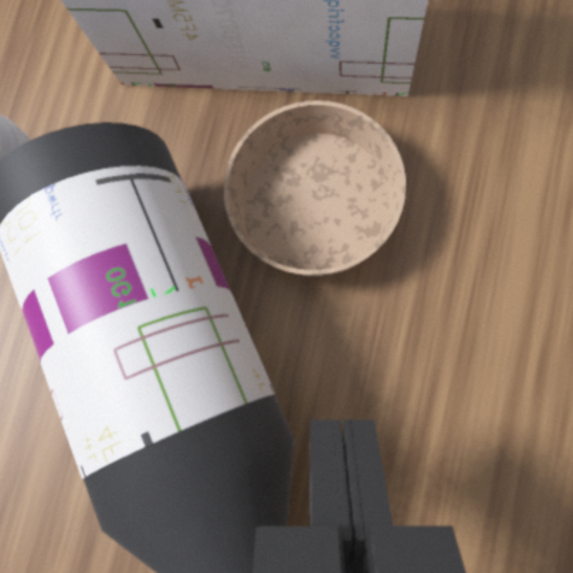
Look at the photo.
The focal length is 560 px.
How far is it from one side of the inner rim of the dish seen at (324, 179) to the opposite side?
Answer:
58 millimeters.
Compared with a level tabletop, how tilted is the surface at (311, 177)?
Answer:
0°.
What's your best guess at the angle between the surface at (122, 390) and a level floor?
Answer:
4°.
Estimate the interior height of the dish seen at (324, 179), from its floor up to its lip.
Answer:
16 millimeters.
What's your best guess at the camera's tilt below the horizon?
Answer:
77°.
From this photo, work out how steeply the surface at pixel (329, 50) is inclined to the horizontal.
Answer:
90°.
